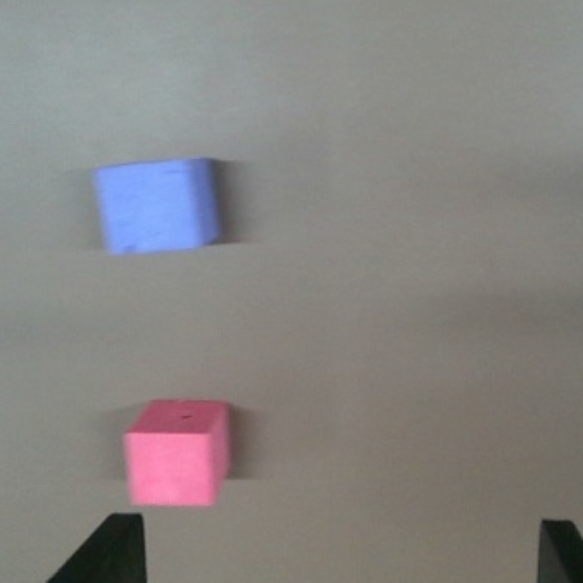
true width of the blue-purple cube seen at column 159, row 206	77 mm
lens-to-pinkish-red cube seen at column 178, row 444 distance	486 mm
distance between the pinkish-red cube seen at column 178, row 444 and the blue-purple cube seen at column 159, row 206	173 mm
